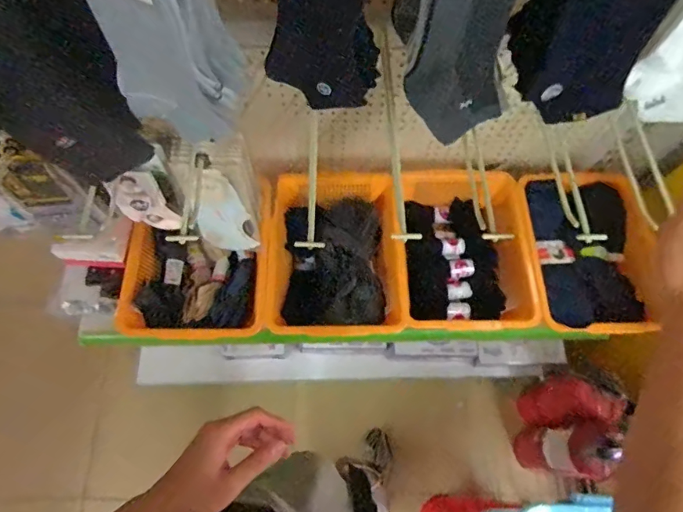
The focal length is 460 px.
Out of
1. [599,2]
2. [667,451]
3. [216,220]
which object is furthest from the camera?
[216,220]

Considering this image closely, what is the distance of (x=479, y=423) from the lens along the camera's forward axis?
1.498 m

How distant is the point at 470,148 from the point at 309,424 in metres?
1.141

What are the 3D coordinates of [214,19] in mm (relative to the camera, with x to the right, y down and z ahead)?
(-128, -238, 465)

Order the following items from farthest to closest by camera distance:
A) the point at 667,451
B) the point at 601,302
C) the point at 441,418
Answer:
the point at 441,418
the point at 601,302
the point at 667,451

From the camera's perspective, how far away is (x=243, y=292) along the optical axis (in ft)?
3.273

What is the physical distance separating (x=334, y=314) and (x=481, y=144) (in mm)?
505

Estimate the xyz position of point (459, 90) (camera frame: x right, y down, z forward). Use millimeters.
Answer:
(125, -175, 491)

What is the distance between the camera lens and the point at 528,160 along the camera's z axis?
107.6 centimetres

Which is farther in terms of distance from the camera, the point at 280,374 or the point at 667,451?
the point at 280,374

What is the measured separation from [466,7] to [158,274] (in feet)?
2.731

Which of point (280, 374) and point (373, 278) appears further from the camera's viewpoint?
point (280, 374)

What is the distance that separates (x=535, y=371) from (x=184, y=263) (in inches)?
42.34

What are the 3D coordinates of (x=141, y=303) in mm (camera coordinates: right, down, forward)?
(-419, 100, 968)

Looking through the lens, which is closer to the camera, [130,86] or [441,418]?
[130,86]

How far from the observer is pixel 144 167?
2.047 ft

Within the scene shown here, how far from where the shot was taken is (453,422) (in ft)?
5.041

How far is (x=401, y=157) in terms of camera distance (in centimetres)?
106.6

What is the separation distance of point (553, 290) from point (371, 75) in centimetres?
75.3

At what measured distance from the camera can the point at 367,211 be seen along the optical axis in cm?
107.1

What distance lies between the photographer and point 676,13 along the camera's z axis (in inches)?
17.19

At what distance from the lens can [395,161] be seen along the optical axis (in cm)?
106.6

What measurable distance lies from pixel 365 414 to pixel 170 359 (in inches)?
28.47
